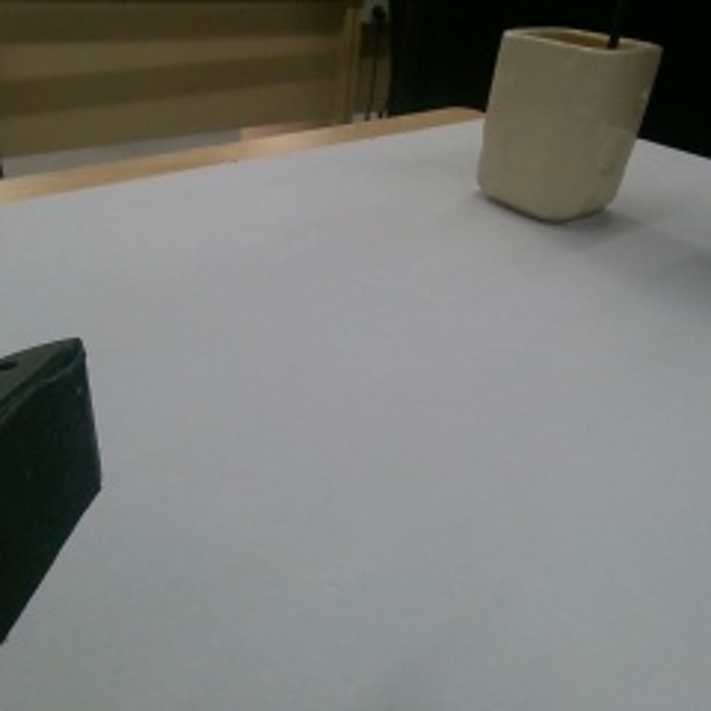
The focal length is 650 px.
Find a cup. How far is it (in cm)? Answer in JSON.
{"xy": [570, 87], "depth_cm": 38.2}
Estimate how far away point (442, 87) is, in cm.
153.6
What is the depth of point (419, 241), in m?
0.391
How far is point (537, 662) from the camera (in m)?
0.174
